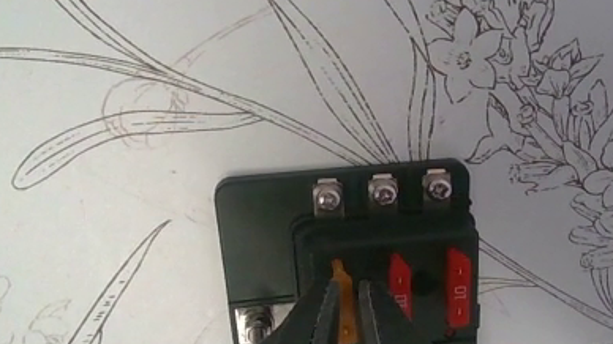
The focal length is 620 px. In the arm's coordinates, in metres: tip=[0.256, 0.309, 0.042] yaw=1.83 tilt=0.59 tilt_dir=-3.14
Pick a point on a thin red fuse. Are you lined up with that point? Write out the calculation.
Thin red fuse: at (458, 264)
Spot straight below the gripper: (327, 274)
Error right in the image: about 0.035 m
Error up in the image: about 0.002 m
Image right, in the arm's axes = (cos(yaw), sin(yaw)) = (cos(1.83), sin(1.83)) = (-0.256, 0.967)
Image up, in the arm's axes = (-sin(yaw), cos(yaw)) = (-0.967, -0.256)
Move = error right * image right + error up * image up = 0.035 * (-0.256, 0.967) + 0.002 * (-0.967, -0.256) = (-0.011, 0.033) m
New position = tip + move = (0.256, 0.309) + (-0.011, 0.033) = (0.245, 0.342) m
Length of the move = sqrt((-0.011)^2 + 0.033^2) = 0.035 m
Lined up (within 0.02 m)? 0.035 >= 0.02, so no
